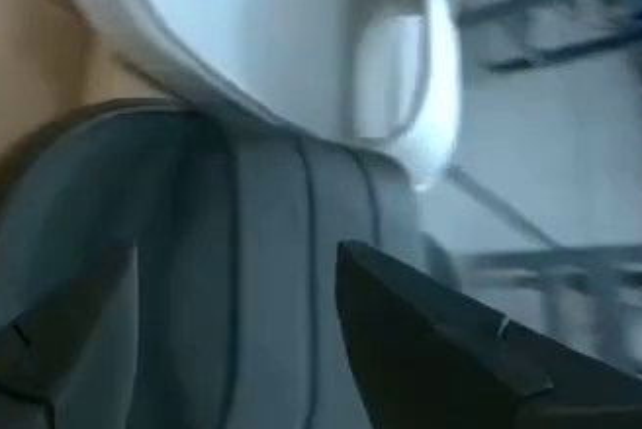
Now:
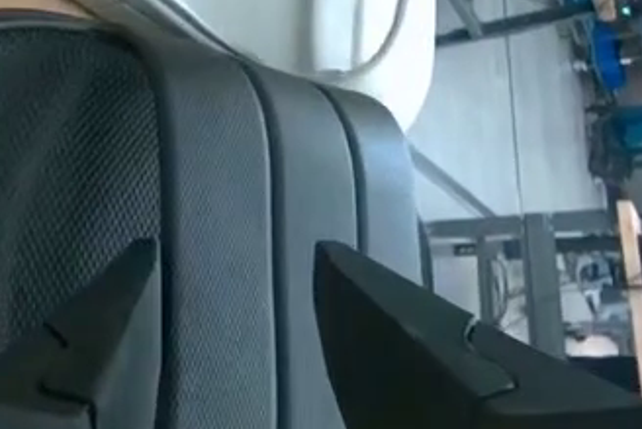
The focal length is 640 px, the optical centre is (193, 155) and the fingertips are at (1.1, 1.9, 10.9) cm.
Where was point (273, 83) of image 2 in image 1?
[312, 151]
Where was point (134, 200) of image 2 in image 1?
[211, 243]
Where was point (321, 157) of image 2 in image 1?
[348, 206]
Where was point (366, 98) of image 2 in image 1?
[387, 158]
